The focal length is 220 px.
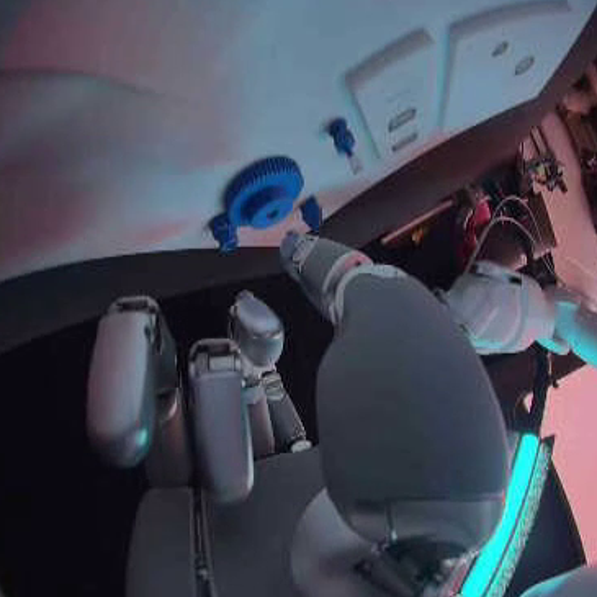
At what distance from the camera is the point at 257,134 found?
11.4cm

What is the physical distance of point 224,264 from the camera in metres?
0.292

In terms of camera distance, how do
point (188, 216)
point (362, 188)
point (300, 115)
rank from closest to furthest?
point (300, 115) → point (188, 216) → point (362, 188)

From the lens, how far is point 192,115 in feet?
0.269

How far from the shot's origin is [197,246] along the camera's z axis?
0.195 m

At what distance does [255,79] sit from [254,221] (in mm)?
88

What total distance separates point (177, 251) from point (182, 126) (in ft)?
0.423

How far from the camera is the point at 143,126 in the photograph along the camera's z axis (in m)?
0.072

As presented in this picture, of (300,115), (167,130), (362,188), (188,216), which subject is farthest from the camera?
(362,188)

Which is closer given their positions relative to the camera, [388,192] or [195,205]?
[195,205]

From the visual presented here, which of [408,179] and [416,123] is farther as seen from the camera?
[408,179]

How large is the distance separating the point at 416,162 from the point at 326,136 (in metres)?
0.167

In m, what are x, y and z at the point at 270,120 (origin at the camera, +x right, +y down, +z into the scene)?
(-0.016, -0.079, 0.108)

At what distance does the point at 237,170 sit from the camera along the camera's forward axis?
13.4 cm

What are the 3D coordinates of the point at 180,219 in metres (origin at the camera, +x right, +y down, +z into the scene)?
(-0.086, -0.047, 0.146)

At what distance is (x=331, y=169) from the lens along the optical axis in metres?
0.185

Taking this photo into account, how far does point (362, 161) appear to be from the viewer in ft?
0.627

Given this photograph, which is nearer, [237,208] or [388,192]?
[237,208]

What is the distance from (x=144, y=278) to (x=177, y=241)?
0.070 m

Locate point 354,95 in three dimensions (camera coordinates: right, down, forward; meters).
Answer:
(0.029, -0.092, 0.103)

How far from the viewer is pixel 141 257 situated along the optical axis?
0.166m

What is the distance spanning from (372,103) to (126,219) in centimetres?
15.9

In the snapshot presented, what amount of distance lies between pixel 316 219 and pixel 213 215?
10.4 centimetres
